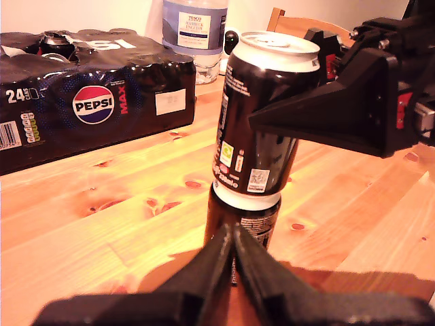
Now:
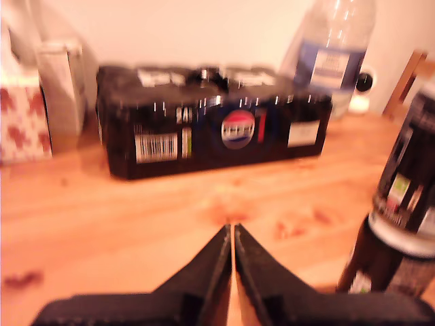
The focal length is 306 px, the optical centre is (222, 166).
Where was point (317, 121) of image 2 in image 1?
[183, 88]
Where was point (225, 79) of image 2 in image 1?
[73, 47]
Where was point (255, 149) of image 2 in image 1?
[119, 124]
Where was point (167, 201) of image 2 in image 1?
[17, 200]
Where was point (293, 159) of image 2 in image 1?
[166, 128]
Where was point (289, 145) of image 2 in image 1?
[158, 114]
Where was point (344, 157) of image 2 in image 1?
[216, 119]
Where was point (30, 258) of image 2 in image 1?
out of view
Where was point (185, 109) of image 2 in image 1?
[19, 91]
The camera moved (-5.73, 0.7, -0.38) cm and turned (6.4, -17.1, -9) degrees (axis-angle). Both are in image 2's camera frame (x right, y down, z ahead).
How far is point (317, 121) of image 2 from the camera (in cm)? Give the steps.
Same point in image 1: (183, 88)
Lens distortion: small
With the camera's turn undone = (183, 88) rotated by (-6.4, 17.1, 9) degrees = (285, 125)
Disparity in x = 285 - 317 = -32 px
Pixels from centre = 285 - 222 = 63 px
Depth = (focal length · move right - pixels from centre · move ahead) / disparity = (306 · (-5.73) - 63 · (-0.38)) / (-32) = (-1753.38 - (-23.94)) / (-32) = -1729.44 / (-32) = 54.0 cm
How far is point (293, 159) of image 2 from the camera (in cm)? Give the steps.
Same point in image 1: (166, 128)
Lens distortion: small
With the camera's turn undone = (166, 128) rotated by (-6.4, 17.1, 9) degrees = (262, 162)
Disparity in x = 262 - 293 = -31 px
Pixels from centre = 262 - 222 = 40 px
Depth = (focal length · move right - pixels from centre · move ahead) / disparity = (306 · (-5.73) - 40 · (-0.38)) / (-31) = (-1753.38 - (-15.2)) / (-31) = -1738.18 / (-31) = 56.1 cm
